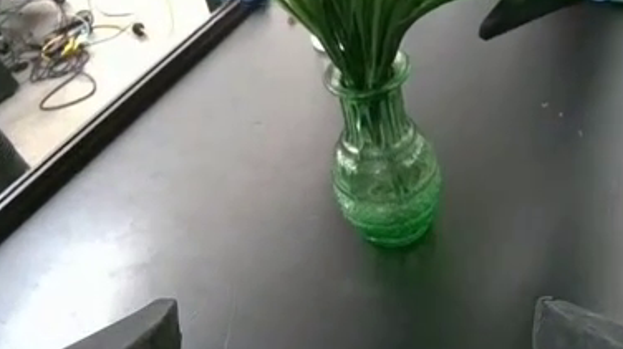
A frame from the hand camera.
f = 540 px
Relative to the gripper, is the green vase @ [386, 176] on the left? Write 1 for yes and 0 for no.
0
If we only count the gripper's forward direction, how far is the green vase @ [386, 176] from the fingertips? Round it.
22 cm.
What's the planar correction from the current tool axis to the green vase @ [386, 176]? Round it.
Right by 4 cm, down by 3 cm.
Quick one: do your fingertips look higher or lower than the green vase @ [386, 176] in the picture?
Lower.
